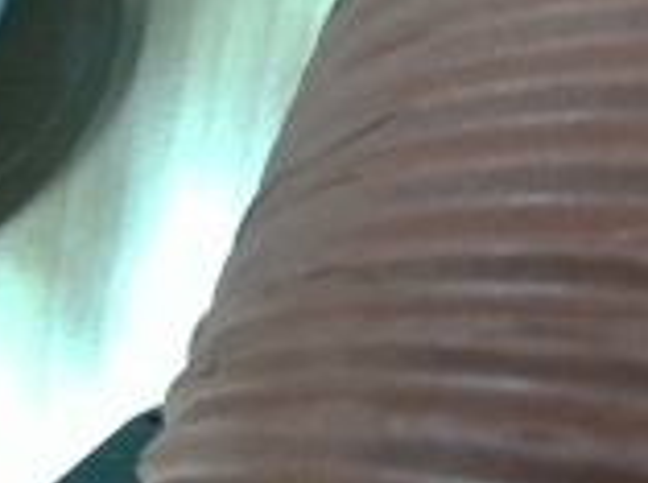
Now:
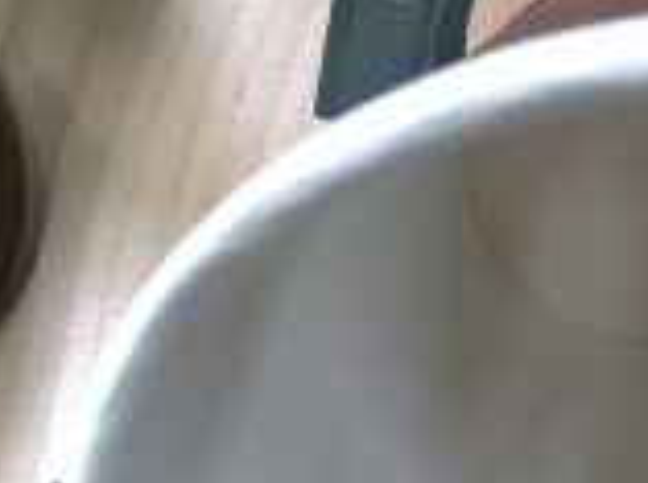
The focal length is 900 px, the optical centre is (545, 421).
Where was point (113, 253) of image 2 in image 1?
[216, 53]
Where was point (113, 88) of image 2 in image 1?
out of view
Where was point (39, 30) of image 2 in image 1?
out of view
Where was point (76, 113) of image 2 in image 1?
out of view
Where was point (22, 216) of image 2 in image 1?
[122, 13]
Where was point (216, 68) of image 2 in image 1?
out of view
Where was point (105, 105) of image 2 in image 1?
out of view
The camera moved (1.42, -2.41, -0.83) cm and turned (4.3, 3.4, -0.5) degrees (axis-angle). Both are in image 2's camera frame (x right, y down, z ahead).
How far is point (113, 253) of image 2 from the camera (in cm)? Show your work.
Match in image 1: (216, 53)
Lens distortion: small
Without the rotation = (216, 53) rotated by (-4.3, -3.4, 0.5) degrees = (167, 119)
Parallax in y = 119 - 253 = -134 px
Pixels from centre = 119 - 421 = -302 px
Depth = (focal length * move down - pixels from centre * move ahead) / parallax = (900 * (-2.41) - (-302) * (-0.83)) / (-134) = (-2169 - 250.66) / (-134) = -2419.66 / (-134) = 18.1 cm
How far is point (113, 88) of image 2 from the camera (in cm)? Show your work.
Match in image 1: out of view, so can't triangulate
Estimated depth: about 18.4 cm
